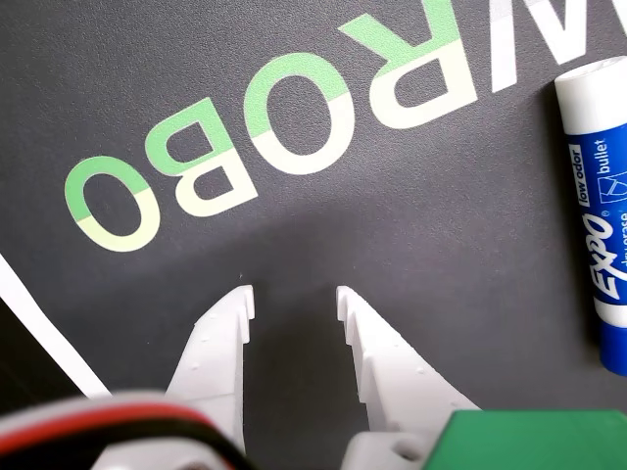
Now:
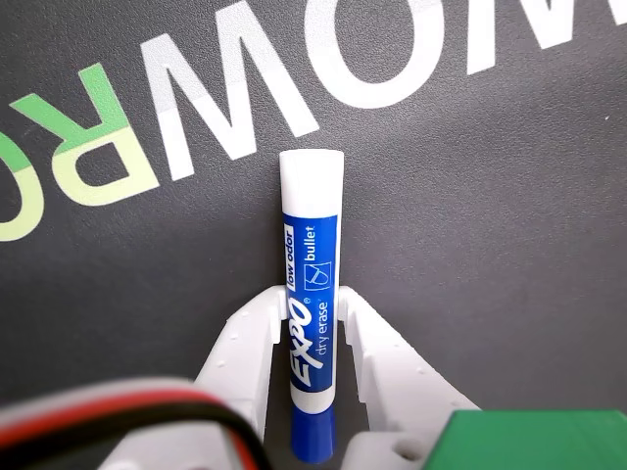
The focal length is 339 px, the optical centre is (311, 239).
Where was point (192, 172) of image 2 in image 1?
[514, 82]
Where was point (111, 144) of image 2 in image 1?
[436, 60]
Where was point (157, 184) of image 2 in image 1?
[475, 98]
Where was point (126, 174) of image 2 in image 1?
[445, 91]
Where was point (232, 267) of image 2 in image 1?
[534, 181]
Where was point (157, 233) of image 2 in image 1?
[463, 151]
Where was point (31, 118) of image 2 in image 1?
[358, 41]
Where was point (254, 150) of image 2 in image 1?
[582, 52]
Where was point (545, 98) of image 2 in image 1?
out of view
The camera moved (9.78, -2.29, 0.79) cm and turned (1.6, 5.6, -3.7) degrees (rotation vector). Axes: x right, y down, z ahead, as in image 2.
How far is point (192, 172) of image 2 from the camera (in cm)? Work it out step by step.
Same point in image 1: (514, 82)
Lens distortion: small
Without the rotation = (514, 82) rotated by (-1.6, -5.6, 3.7) degrees = (478, 113)
Parallax in x = 478 - 192 = 286 px
Pixels from centre = 478 - 311 = 167 px
Depth = (focal length · move right - pixels from centre · move ahead) / parallax = (339 · 9.78 - 167 · 0.79) / 286 = (3315.42 - 131.93) / 286 = 3183.49 / 286 = 11.1 cm
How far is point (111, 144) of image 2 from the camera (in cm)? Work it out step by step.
Same point in image 1: (436, 60)
Lens distortion: small
Without the rotation = (436, 60) rotated by (-1.6, -5.6, 3.7) degrees = (409, 84)
Parallax in x = 409 - 111 = 298 px
Pixels from centre = 409 - 311 = 98 px
Depth = (focal length · move right - pixels from centre · move ahead) / parallax = (339 · 9.78 - 98 · 0.79) / 298 = (3315.42 - 77.42) / 298 = 3238 / 298 = 10.9 cm
